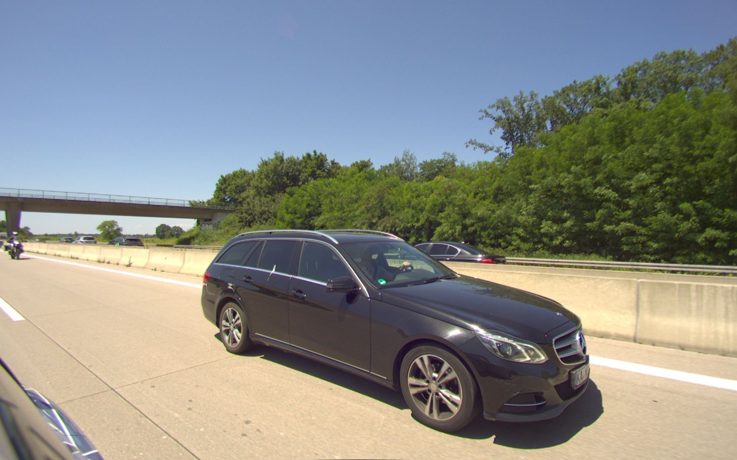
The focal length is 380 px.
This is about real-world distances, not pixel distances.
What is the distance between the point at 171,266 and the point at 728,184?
27009mm

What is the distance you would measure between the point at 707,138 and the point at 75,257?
123 ft

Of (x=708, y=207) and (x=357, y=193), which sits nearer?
(x=708, y=207)

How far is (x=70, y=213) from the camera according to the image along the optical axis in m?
54.0

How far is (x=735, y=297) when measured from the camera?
460 cm

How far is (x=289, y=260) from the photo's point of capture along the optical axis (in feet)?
20.8

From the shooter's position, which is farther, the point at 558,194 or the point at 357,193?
the point at 357,193

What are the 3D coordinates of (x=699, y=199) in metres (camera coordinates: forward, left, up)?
(22.40, -19.71, 1.65)

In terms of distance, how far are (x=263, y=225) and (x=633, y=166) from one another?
1821 inches

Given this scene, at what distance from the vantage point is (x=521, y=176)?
28.3 meters

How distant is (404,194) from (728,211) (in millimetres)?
25564

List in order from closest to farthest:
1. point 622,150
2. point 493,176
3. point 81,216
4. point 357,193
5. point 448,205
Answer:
1. point 622,150
2. point 493,176
3. point 448,205
4. point 357,193
5. point 81,216

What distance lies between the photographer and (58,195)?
170 ft

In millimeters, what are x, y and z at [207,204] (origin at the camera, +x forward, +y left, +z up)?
(74397, 30184, 4669)

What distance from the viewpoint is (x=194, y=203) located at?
7295 cm

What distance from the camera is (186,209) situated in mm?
61187

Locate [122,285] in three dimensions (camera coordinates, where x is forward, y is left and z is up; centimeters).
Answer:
(1109, 695, -161)

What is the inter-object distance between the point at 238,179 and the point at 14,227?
116ft

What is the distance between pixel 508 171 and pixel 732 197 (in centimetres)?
1328

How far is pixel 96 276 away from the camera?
1399 centimetres

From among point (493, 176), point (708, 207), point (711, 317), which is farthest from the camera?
point (493, 176)

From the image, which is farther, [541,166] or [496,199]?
[496,199]

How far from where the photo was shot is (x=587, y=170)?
25.4 m
